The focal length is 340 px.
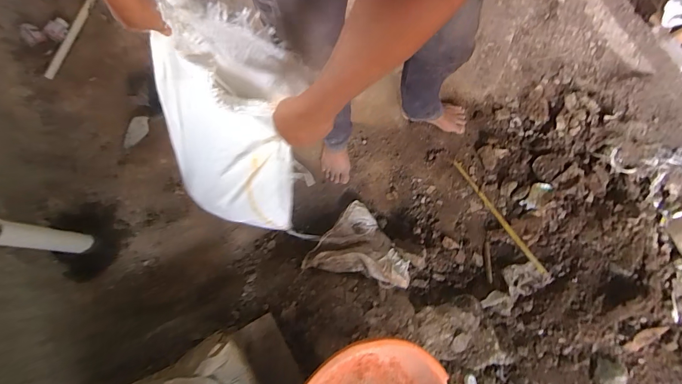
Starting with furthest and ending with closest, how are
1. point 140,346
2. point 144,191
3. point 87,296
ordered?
point 144,191, point 87,296, point 140,346

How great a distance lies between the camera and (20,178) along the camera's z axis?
3.330 ft

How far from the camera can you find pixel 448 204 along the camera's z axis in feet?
3.621

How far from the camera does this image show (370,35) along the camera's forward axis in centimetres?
33.1

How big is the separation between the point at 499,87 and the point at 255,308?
1077 millimetres

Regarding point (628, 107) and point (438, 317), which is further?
point (628, 107)

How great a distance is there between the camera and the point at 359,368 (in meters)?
0.876

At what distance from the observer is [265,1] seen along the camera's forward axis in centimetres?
57.3

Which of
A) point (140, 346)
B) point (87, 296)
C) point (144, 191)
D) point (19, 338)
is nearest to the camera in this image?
point (19, 338)

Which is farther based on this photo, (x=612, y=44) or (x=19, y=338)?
(x=612, y=44)

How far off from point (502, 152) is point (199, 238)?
102.6 cm

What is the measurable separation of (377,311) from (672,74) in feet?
3.892

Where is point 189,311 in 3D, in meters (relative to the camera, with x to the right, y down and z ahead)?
(-0.433, 0.345, 0.994)

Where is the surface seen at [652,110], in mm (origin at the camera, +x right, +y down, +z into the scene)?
(982, -256, 1046)

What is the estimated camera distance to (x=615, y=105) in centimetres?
108.4

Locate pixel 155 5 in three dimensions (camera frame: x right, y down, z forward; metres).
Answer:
(-0.267, -0.269, 0.499)

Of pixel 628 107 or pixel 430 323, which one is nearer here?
pixel 430 323

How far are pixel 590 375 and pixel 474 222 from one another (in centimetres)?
50.1

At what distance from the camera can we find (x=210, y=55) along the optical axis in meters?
0.585

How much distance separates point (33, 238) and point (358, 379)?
0.884 m

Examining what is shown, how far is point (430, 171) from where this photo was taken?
1.131m

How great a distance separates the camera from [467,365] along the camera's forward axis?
0.893m

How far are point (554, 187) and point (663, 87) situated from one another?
0.471 meters
